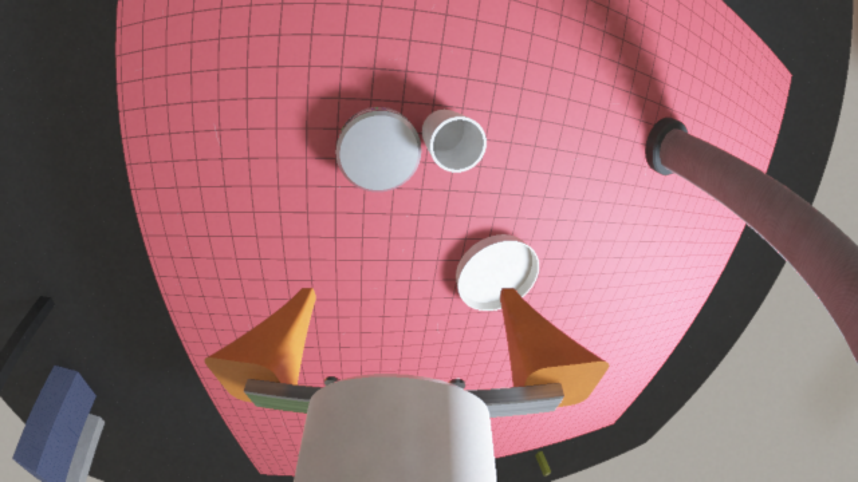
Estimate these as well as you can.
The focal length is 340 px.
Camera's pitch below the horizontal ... 57°
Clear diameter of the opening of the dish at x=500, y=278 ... 4.6 in
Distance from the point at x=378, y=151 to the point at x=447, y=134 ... 3.3 in
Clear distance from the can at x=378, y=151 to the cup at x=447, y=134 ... 0.2 in
